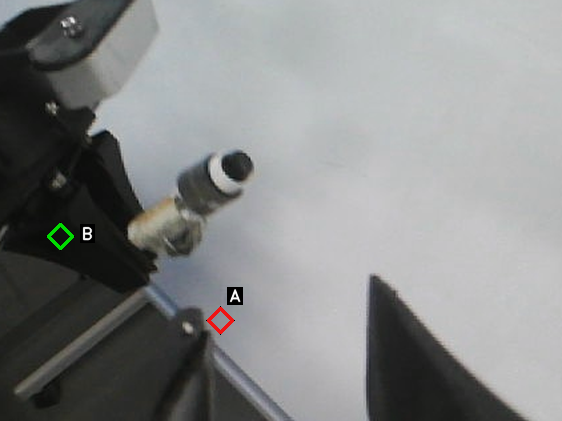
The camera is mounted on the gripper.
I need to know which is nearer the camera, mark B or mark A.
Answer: Of mark B and mark A, the lower depth value goes to mark B.
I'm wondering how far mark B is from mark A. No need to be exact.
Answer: A string stretched from mark A to mark B would measure 10 inches.
